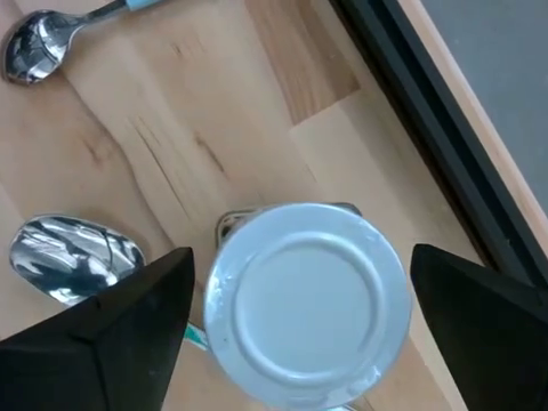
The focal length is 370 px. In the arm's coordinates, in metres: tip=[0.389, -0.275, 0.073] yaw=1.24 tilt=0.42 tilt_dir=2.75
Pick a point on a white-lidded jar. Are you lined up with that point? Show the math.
White-lidded jar: pixel (301, 301)
Where the gripper would land: (313, 266)
Offset right in the image ~ -0.006 m
Offset up in the image ~ -0.004 m
Image right, in the arm's axes = (cos(yaw), sin(yaw)) = (cos(1.24), sin(1.24)) = (0.325, 0.946)
Image up, in the arm's axes = (-sin(yaw), cos(yaw)) = (-0.946, 0.325)
Move = offset right * image right + offset up * image up = -0.006 * (0.325, 0.946) + (-0.004) * (-0.946, 0.325) = (0.002, -0.007) m
Target = tip + move = (0.389, -0.275) + (0.002, -0.007) = (0.391, -0.282) m
Distance to move = sqrt(0.002**2 + (-0.007)**2) = 0.007 m
Lined up (within 0.02 m)? 0.007 < 0.02, so yes
